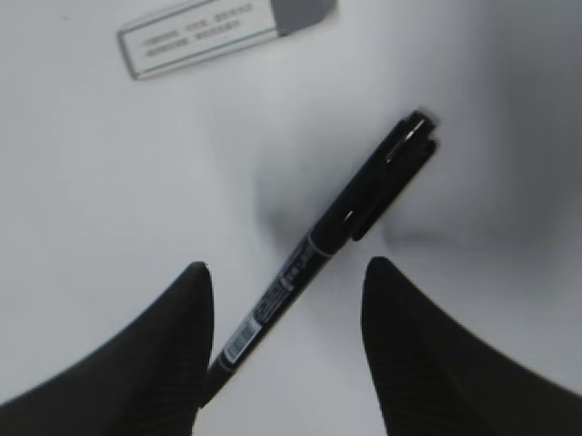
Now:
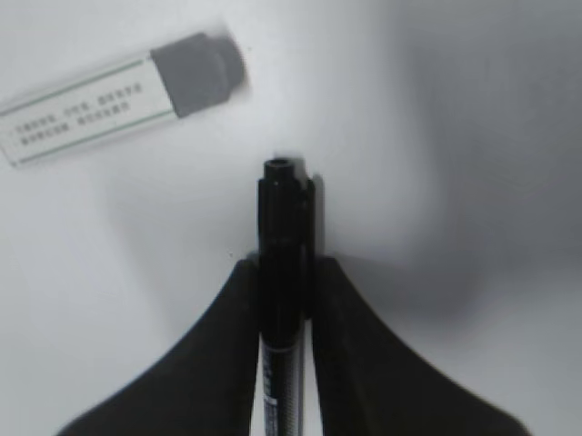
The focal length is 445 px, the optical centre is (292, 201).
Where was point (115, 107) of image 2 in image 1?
[228, 24]
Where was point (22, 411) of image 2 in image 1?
[120, 298]
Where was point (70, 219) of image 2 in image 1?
[177, 128]
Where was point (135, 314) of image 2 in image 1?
[223, 216]
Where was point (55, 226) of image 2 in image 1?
[164, 134]
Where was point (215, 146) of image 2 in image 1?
[306, 65]
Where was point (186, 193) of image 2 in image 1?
[277, 107]
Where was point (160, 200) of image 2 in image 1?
[254, 113]
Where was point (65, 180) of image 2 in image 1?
[177, 93]
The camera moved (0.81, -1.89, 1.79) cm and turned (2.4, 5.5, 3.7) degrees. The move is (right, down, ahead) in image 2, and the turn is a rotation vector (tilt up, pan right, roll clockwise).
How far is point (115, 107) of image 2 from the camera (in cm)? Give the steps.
Match in image 1: (228, 24)
Lens distortion: small
Corrected for the turn = (228, 24) rotated by (-2.4, -5.5, -3.7) degrees = (174, 48)
Shift in x = 174 - 115 = 59 px
Pixels from centre = 174 - 292 = -118 px
Depth = (focal length × move right - pixels from centre × move ahead) / shift = (445 × 0.81 - (-118) × 1.79) / 59 = (360.45 - (-211.22)) / 59 = 571.67 / 59 = 9.7 cm
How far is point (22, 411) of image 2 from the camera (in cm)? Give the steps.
Match in image 1: (120, 298)
Lens distortion: small
Corrected for the turn = (120, 298) rotated by (-2.4, -5.5, -3.7) degrees = (74, 335)
Shift in y = 335 - 411 = -76 px
Pixels from centre = 335 - 201 = 134 px
Depth = (focal length × move down - pixels from centre × move ahead) / shift = (445 × (-1.89) - 134 × 1.79) / (-76) = (-841.05 - 239.86) / (-76) = -1080.91 / (-76) = 14.2 cm
